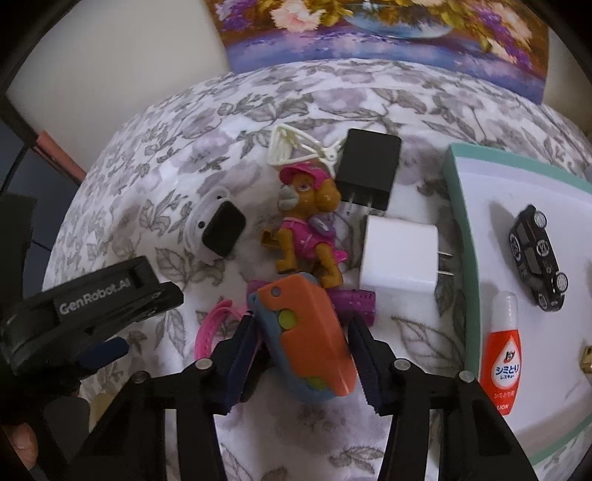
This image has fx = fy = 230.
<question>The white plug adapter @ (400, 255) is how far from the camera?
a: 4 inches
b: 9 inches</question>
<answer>a</answer>
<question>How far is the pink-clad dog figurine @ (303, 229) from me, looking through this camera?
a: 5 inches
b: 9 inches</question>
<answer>a</answer>
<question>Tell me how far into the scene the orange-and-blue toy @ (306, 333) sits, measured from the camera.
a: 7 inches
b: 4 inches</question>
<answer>b</answer>
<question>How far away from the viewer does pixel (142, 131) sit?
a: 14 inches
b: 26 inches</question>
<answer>a</answer>
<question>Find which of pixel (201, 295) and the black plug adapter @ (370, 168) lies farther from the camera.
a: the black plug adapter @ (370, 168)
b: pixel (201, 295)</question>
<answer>b</answer>
